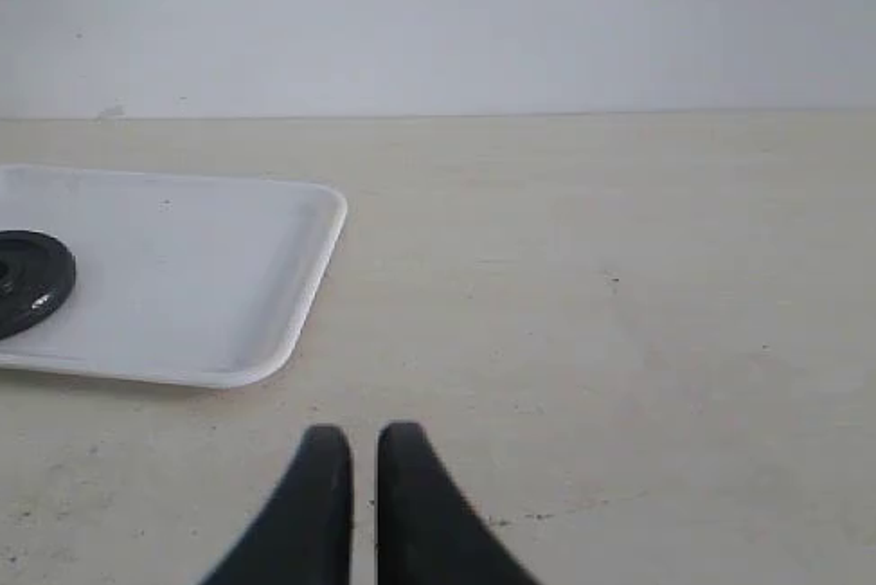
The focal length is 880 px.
Looking down the gripper's axis, how far ahead of the tips is the white tray near (200, 270)? -> 0.36 meters
Is the white tray near (200, 270) positioned to the left or right of the gripper in this frame? -> left
